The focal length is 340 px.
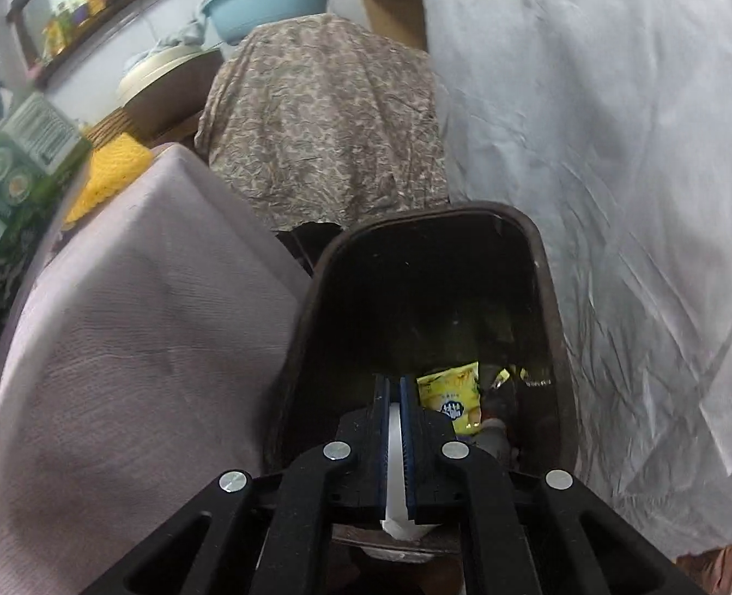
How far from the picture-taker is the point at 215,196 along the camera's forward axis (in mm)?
265

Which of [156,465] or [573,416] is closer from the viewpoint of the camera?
[156,465]

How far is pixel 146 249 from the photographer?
0.16 meters

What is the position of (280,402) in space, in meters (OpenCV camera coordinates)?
(-0.066, 0.080, 0.244)

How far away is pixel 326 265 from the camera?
1.072 feet

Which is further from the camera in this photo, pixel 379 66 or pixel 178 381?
pixel 379 66

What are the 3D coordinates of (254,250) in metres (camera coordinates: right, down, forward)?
(-0.100, -0.042, 0.289)

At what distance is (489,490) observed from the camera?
0.06 m

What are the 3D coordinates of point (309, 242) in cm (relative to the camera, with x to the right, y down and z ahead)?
(-15.9, -15.3, 92.8)

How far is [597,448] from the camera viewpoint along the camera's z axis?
0.30 metres

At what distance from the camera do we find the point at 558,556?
1.71 inches

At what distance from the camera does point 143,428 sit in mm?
116

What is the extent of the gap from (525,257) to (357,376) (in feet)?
0.70

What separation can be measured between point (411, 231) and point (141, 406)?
292 mm

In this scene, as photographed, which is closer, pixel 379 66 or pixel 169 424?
pixel 169 424

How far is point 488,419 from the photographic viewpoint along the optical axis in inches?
17.13

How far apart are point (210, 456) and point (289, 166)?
2.290 feet

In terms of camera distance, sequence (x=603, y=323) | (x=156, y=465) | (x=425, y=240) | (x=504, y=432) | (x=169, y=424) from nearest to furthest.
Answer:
(x=156, y=465) → (x=169, y=424) → (x=603, y=323) → (x=425, y=240) → (x=504, y=432)

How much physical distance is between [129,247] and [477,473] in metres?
0.18

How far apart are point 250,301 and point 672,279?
303 mm

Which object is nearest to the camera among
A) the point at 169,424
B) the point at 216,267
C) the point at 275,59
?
the point at 169,424

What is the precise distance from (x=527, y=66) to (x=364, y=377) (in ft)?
1.26

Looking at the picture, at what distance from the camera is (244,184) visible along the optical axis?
0.72 metres
